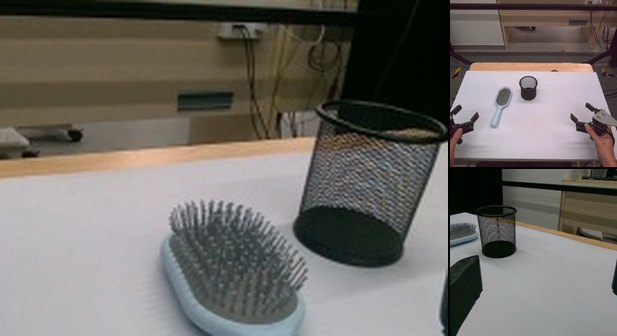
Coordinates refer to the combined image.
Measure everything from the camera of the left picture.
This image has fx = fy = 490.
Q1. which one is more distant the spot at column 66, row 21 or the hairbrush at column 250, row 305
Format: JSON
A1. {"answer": "spot at column 66, row 21"}

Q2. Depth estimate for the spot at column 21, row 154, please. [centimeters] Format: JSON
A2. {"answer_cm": 194.5}

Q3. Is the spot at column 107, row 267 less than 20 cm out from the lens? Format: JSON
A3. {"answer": false}

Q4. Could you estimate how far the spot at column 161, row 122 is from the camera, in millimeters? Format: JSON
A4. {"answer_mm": 2626}

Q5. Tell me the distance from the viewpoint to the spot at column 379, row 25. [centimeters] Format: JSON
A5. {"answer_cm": 144.0}

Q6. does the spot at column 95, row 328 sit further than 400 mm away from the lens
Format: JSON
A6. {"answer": false}

